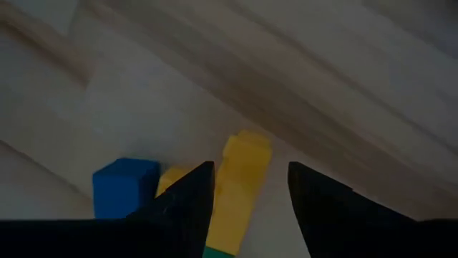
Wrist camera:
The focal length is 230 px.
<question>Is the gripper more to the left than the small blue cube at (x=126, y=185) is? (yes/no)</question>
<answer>no</answer>
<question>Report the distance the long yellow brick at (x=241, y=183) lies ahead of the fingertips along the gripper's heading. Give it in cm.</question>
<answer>0.8 cm</answer>
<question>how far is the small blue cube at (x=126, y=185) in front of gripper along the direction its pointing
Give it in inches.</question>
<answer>0.7 in</answer>
